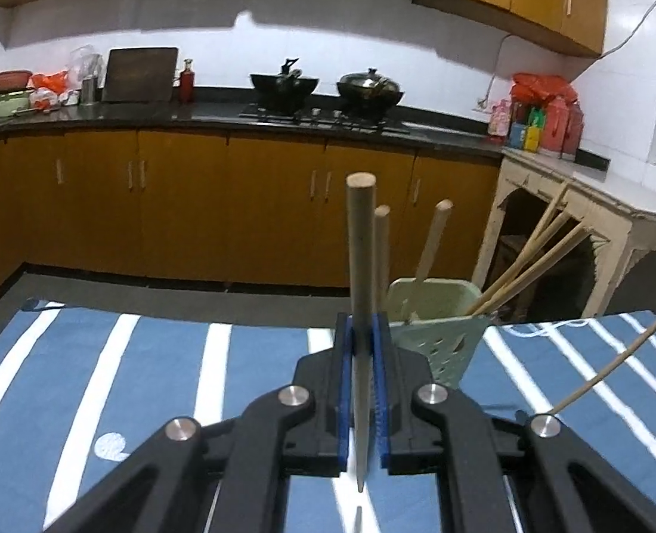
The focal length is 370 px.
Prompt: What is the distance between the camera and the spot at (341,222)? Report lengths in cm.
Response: Relative to the camera, the spot at (341,222) sits at a depth of 151 cm.

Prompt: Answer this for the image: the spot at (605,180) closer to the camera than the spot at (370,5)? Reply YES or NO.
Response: YES

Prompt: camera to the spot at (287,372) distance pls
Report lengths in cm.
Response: The depth of the spot at (287,372) is 41 cm.

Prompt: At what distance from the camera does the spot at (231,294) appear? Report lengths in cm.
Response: The distance between the camera and the spot at (231,294) comes out to 161 cm.

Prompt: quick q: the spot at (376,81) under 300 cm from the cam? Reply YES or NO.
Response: YES

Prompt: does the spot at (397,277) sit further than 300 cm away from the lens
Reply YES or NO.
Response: NO

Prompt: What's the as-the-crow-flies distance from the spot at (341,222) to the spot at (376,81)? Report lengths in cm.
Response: The Euclidean distance from the spot at (341,222) to the spot at (376,81) measures 63 cm.

